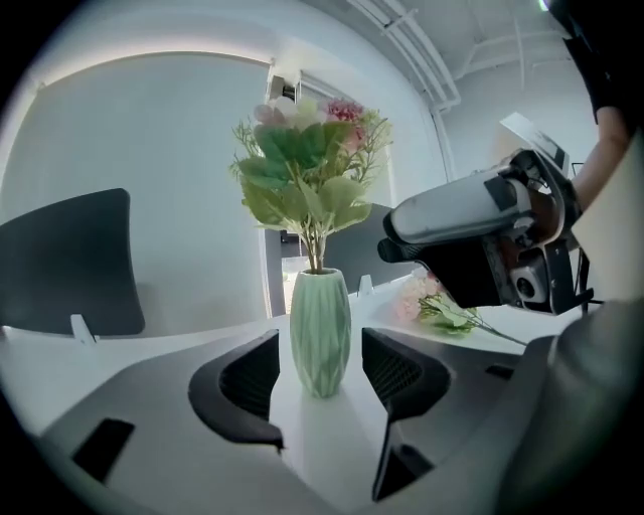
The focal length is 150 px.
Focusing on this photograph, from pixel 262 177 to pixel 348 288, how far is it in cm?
31.9

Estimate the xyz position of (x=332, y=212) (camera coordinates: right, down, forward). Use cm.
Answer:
(0.8, -3.1, 10.5)

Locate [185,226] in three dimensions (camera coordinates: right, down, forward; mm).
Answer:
(-343, -76, 305)

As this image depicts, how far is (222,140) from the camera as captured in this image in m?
0.330

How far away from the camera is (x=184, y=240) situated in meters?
0.307

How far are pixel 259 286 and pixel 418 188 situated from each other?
3.200ft

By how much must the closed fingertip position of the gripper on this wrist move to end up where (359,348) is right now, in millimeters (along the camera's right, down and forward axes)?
(47, 78, 84)

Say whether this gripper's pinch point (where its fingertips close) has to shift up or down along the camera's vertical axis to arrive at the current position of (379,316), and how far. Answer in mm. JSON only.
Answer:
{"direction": "down", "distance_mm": 67}

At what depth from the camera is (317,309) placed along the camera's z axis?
0.345 feet

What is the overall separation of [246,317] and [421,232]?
46.7 centimetres

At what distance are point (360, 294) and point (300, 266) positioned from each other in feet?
1.032

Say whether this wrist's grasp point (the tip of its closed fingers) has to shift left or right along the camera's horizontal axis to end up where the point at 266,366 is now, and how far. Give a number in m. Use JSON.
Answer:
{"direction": "left", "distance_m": 0.040}

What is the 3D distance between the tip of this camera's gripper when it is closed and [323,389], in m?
0.066

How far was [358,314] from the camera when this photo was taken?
30.0 centimetres

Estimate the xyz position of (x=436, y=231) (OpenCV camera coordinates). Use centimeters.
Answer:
(6.5, -1.4, 7.4)

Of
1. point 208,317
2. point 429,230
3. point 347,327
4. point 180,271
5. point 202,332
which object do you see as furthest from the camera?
point 208,317

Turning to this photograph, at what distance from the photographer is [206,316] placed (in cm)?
33.8

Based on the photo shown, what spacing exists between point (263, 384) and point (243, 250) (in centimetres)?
38.7

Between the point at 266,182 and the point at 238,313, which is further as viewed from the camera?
the point at 238,313

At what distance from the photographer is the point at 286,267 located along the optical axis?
23.18 inches

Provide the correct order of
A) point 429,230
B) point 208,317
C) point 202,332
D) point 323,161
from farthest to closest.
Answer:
point 208,317
point 202,332
point 323,161
point 429,230

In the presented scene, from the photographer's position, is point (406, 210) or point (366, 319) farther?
point (366, 319)

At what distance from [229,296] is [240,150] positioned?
42.6 centimetres

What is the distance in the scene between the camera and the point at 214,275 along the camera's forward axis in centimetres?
35.4

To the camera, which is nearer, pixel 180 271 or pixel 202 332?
pixel 202 332

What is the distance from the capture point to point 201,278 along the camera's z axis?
0.334m

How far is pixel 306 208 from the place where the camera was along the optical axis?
0.103 metres
